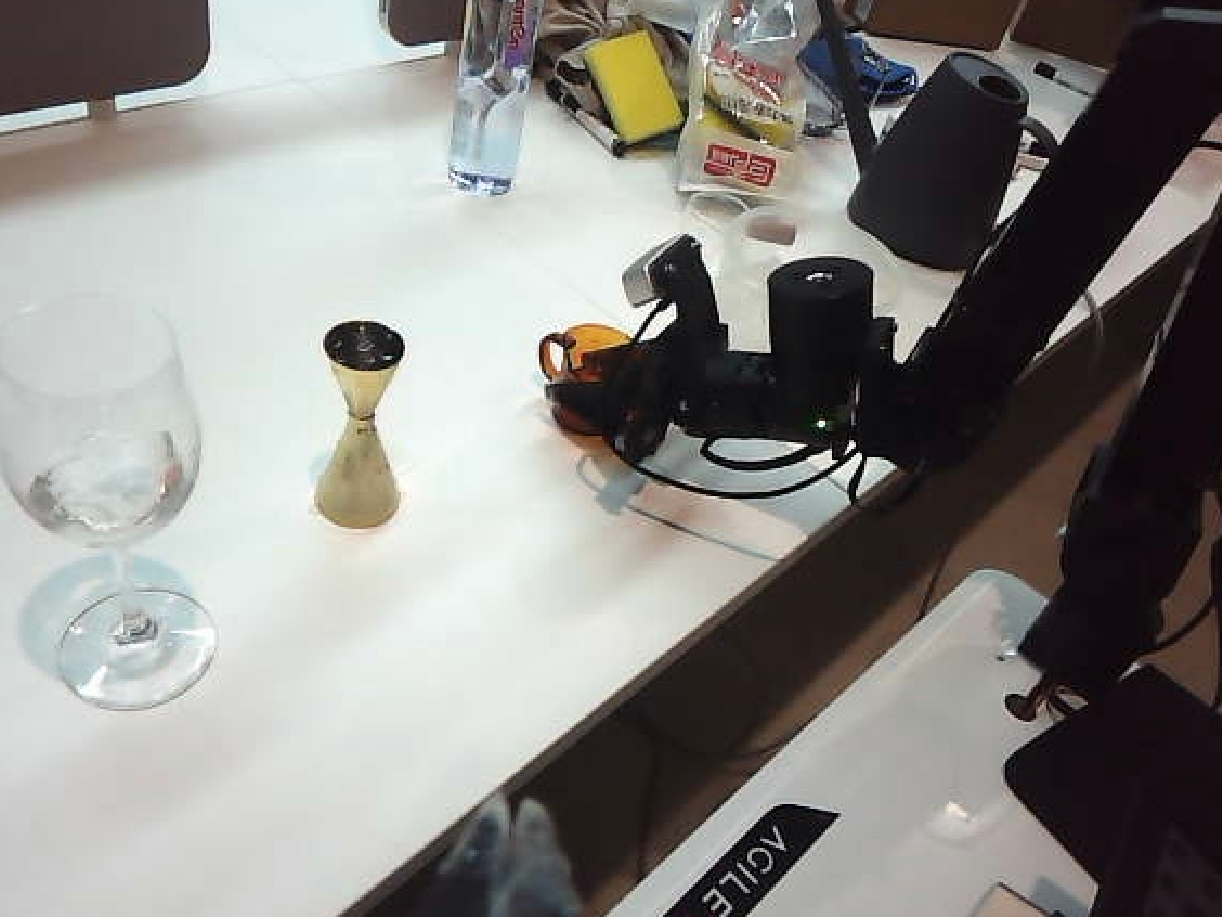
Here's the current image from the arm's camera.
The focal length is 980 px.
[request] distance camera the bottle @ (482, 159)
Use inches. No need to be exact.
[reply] 35 inches
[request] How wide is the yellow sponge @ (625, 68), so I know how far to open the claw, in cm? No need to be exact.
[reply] 7 centimeters
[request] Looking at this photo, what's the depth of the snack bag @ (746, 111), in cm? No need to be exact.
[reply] 95 centimeters
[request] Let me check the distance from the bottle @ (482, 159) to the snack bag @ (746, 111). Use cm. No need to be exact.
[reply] 26 centimeters
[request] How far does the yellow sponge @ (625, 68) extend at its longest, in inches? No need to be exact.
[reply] 4 inches
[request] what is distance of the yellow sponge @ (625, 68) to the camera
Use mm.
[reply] 1019 millimeters
